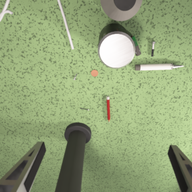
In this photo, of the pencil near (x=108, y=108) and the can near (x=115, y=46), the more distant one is the pencil.
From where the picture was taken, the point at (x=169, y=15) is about 38.4cm away.
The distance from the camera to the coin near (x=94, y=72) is 46.6cm.
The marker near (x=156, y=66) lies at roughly 43.4cm from the camera.
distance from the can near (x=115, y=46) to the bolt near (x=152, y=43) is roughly 14.3cm
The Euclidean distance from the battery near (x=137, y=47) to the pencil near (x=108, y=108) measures 20.0cm.
